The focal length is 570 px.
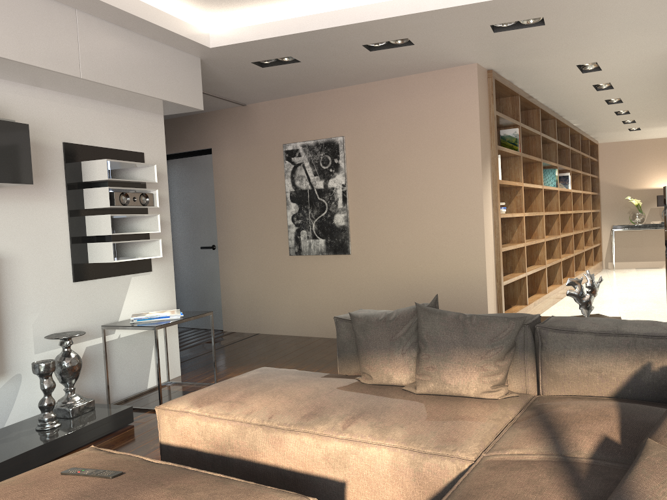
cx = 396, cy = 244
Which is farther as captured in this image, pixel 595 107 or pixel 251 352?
pixel 595 107

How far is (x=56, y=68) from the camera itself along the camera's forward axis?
3.22 meters

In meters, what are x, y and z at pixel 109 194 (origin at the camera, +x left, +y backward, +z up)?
(1.87, -3.74, 0.32)

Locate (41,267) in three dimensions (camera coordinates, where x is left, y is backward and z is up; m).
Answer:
(2.17, -3.50, -0.14)

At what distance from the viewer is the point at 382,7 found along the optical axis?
3.77m

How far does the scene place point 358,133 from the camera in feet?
18.3

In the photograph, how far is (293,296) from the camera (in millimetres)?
6066

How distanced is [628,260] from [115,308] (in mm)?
9792

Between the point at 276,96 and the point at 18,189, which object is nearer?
the point at 18,189

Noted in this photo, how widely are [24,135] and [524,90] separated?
4.71m

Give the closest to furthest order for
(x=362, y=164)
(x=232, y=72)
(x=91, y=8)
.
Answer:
(x=91, y=8) → (x=232, y=72) → (x=362, y=164)

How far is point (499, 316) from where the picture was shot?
2.51m

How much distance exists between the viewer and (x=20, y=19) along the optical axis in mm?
3019

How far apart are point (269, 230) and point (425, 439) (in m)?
4.48

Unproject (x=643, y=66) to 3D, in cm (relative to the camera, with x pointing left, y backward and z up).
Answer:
(-232, -537, 167)

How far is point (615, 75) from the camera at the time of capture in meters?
5.68

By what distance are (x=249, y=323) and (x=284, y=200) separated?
145 centimetres

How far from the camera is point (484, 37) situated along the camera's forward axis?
428 centimetres

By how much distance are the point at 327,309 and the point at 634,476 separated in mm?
4784

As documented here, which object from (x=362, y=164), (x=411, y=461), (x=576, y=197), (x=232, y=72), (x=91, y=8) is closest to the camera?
(x=411, y=461)

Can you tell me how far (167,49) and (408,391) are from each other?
3081 millimetres

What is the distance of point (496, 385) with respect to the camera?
240cm

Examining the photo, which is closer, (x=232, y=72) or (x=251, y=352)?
(x=232, y=72)
